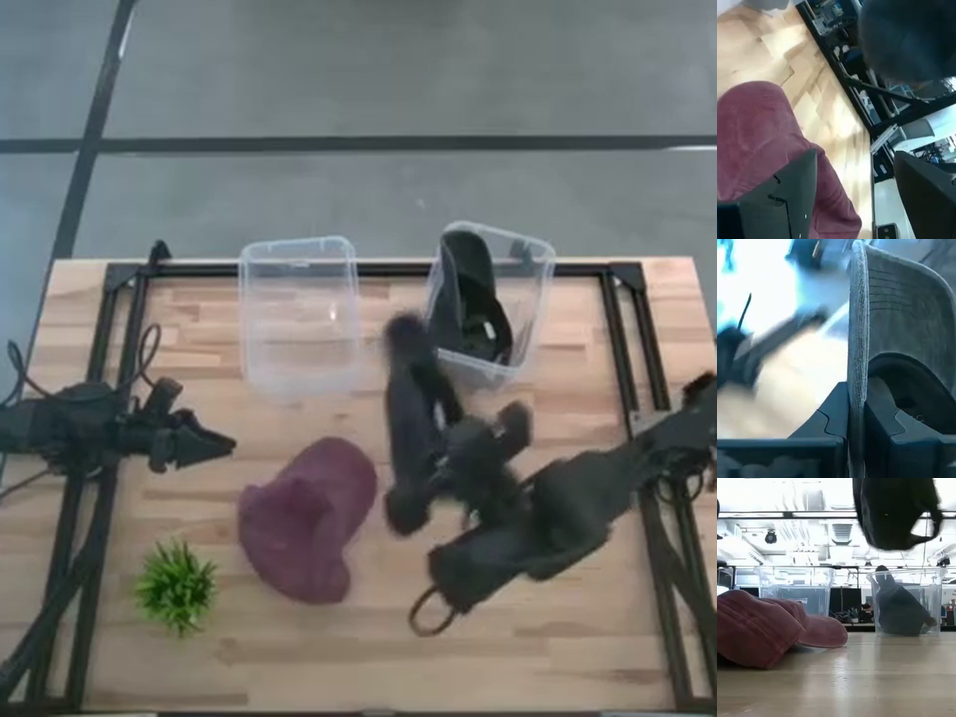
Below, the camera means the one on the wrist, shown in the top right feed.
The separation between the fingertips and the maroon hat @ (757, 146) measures 7 in.
